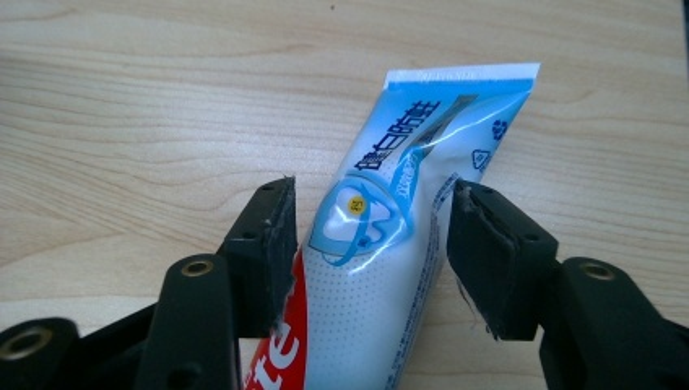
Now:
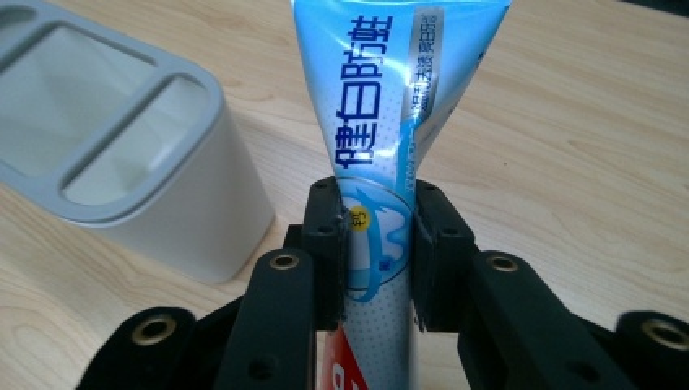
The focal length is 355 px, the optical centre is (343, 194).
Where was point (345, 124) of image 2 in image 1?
moved
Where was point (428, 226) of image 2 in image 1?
on the gripper
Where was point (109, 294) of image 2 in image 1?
out of view
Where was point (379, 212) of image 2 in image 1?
moved
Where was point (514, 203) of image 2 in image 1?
[353, 62]
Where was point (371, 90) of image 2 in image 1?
moved
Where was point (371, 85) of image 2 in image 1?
moved
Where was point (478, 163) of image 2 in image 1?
[293, 16]
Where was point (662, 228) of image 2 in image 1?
[558, 43]
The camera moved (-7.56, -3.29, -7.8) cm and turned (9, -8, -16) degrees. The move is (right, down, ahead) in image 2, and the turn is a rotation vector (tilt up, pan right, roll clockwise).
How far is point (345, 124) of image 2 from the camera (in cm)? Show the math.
In image 1: it moved, so can't triangulate
Estimated depth ≈ 8.5 cm
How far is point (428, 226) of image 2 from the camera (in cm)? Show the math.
In image 1: it moves with the camera, so can't triangulate
Estimated depth ≈ 8.1 cm
